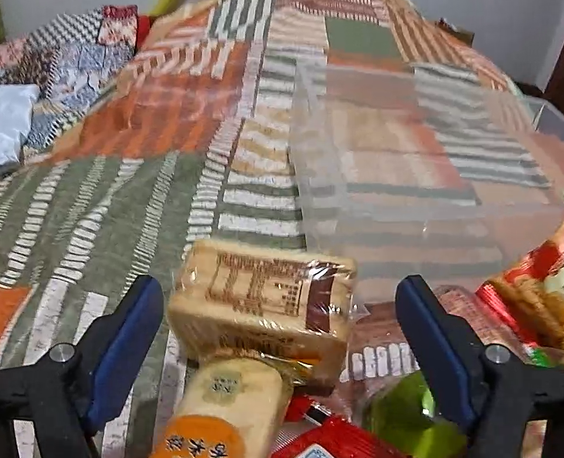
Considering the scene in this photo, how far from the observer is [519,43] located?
63.65 inches

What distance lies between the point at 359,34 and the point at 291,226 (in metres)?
0.386

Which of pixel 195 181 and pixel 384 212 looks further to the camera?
pixel 195 181

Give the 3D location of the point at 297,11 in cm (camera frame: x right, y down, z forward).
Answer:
(2.4, -33.0, 47.8)

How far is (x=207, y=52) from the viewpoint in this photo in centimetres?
39.4

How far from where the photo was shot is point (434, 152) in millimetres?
312

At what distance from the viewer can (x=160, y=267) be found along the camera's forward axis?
202 mm

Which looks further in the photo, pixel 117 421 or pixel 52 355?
pixel 117 421

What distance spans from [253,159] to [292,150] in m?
0.032

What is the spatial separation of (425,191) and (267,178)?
0.124m

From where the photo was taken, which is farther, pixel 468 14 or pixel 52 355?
pixel 468 14

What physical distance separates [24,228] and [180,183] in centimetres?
12.3

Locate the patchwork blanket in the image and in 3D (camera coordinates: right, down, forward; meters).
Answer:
(116, 194), at (-0.111, -0.021, 0.223)

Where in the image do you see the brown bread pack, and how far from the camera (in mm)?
[262, 306], 108 mm

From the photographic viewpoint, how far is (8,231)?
8.19 inches

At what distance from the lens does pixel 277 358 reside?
11.0 centimetres

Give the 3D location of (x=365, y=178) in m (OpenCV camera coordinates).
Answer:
(0.065, -0.038, 0.269)

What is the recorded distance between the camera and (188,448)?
0.094 m

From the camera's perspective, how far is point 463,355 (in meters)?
0.076

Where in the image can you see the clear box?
(420, 182)
